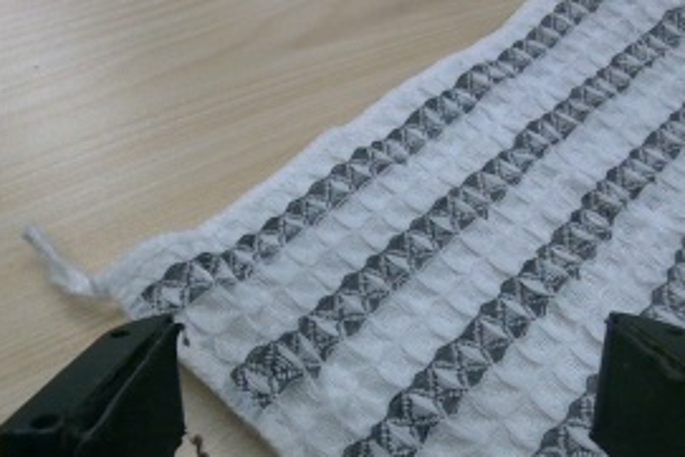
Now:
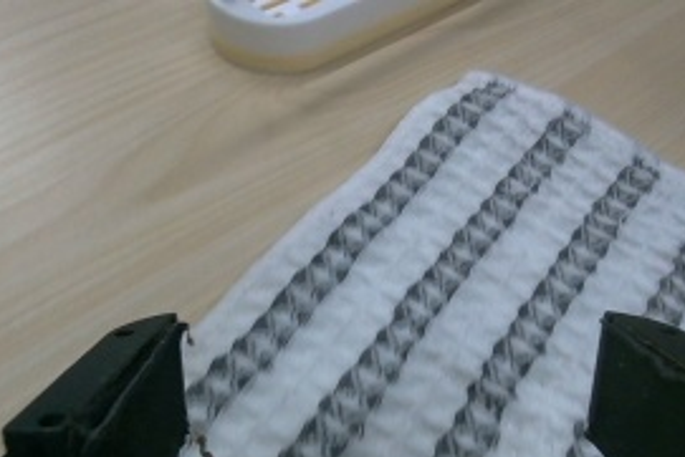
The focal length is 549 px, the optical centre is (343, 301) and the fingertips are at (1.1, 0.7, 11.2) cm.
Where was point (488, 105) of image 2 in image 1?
out of view
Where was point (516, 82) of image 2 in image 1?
out of view
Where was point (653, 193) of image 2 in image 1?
out of view
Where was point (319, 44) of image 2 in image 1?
out of view
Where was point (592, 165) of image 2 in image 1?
out of view
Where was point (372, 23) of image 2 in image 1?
out of view
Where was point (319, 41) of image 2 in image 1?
out of view
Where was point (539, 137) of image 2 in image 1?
[656, 24]
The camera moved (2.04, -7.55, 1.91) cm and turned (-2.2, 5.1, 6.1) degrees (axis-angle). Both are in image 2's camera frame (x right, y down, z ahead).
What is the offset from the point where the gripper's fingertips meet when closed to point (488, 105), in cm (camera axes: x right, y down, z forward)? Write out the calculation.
Match in image 1: out of view, so can't triangulate
Depth ≈ 22.8 cm
Right of the camera = (x − centre x) × depth / focal length = (488 − 343) × 22.8 / 549 = 6.0 cm
Down from the camera = (y − centre y) × depth / focal length = (105 − 301) × 22.8 / 549 = -8.1 cm
From the fingertips = (right, down, depth) − fingertips = (6.0, -8.1, 22.8) − (1.1, 0.7, 11.2) = (4.9, -8.8, 11.6) cm
Between the fingers? no
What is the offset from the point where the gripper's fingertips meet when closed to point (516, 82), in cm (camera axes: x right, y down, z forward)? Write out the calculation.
Match in image 1: out of view, so can't triangulate
Depth ≈ 23.8 cm
Right of the camera = (x − centre x) × depth / focal length = (516 − 343) × 23.8 / 549 = 7.5 cm
Down from the camera = (y − centre y) × depth / focal length = (82 − 301) × 23.8 / 549 = -9.5 cm
From the fingertips = (right, down, depth) − fingertips = (7.5, -9.5, 23.8) − (1.1, 0.7, 11.2) = (6.4, -10.2, 12.6) cm
Between the fingers? no
